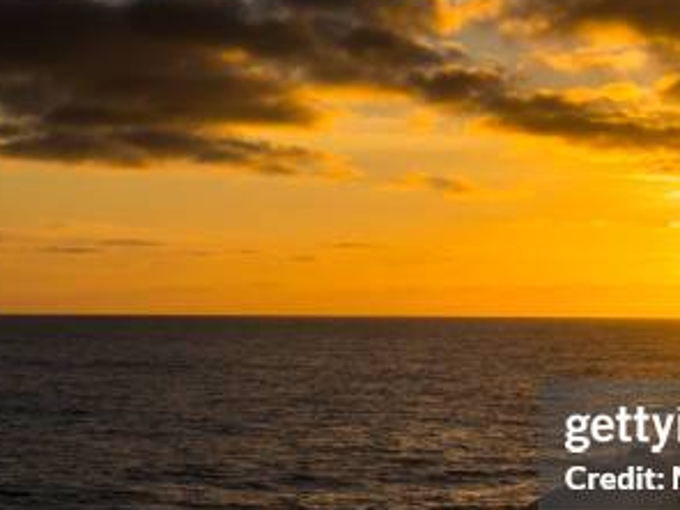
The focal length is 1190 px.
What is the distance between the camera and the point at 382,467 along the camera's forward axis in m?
70.1

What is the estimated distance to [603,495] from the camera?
13550 mm

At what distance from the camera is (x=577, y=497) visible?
13.0m

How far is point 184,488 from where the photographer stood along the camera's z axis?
208 ft

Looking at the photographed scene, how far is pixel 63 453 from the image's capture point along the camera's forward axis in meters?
80.4

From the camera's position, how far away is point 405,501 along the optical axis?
56.8 meters

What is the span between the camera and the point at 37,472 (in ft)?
235

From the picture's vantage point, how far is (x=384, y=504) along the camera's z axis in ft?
185

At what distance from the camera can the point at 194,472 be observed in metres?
70.3
